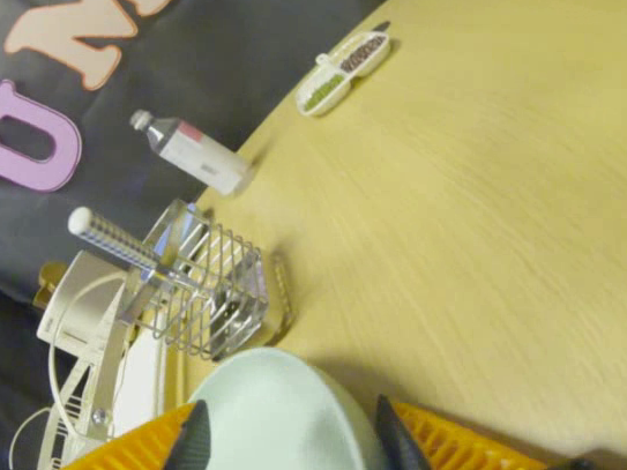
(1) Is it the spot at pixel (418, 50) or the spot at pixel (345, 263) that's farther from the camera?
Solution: The spot at pixel (418, 50)
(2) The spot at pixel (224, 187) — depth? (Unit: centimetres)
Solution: 50.0 cm
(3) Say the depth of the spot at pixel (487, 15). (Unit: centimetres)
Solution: 30.4 cm
